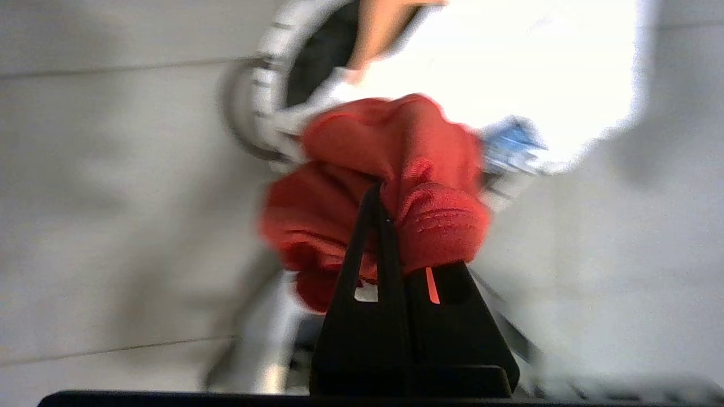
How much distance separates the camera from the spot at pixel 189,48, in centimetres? 78.4 centimetres
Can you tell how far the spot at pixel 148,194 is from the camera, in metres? 0.817 metres
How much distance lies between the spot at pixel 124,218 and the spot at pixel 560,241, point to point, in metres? 1.022 metres
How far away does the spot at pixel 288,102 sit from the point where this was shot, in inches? 19.9 inches
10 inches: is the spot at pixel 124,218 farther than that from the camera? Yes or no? yes
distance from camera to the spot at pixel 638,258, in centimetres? 93.1 centimetres
